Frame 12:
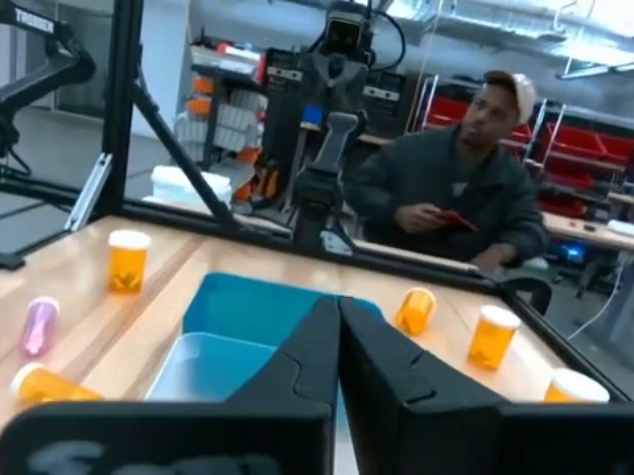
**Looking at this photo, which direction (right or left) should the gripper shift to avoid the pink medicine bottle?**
right

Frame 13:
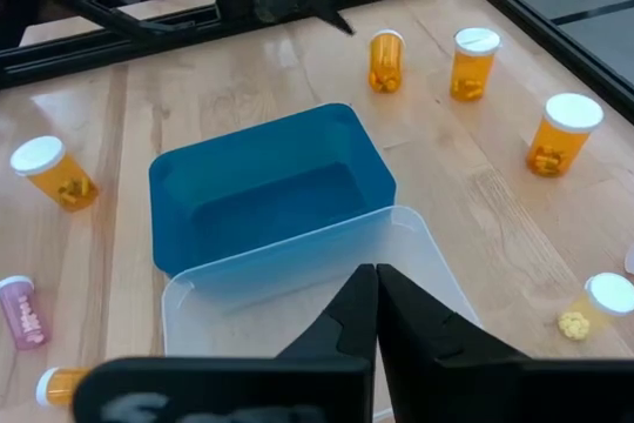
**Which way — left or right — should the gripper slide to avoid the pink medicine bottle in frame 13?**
right

